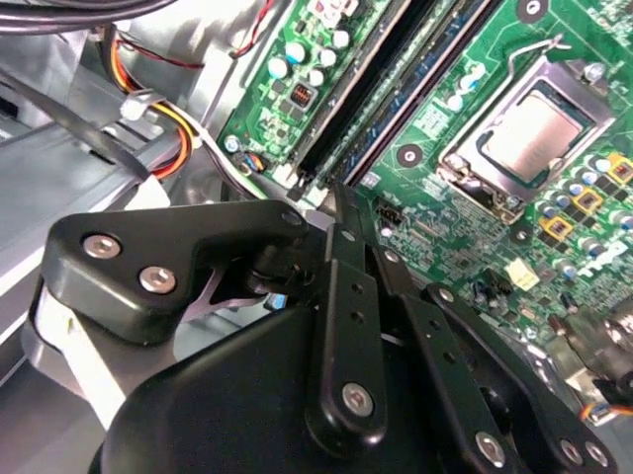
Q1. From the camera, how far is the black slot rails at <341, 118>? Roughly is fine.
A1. The depth is 172 mm.

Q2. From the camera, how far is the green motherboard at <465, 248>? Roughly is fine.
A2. The depth is 210 mm.

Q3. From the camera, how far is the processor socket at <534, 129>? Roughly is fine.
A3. The depth is 171 mm.

